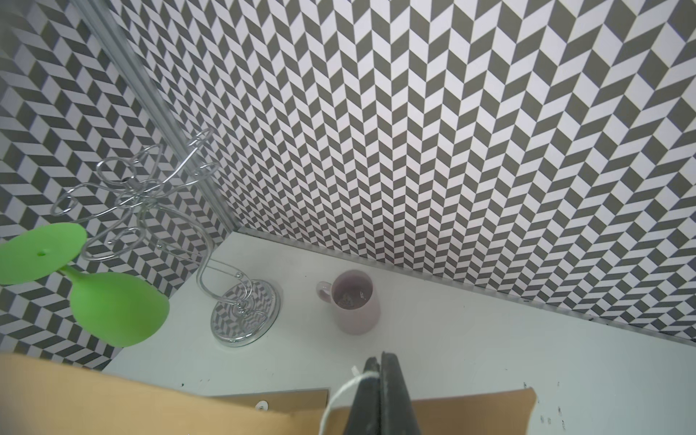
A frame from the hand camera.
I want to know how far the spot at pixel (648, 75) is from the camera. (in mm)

Close to 254 millimeters.

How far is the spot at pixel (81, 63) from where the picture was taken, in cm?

That's 43.1 centimeters.

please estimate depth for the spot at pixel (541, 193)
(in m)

Depth: 0.376 meters.

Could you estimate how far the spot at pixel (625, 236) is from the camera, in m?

The camera is 0.366 meters from the spot at pixel (625, 236).

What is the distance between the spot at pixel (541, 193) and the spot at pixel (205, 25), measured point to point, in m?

I get 0.592 meters.

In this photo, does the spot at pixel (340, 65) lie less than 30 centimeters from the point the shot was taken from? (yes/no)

No

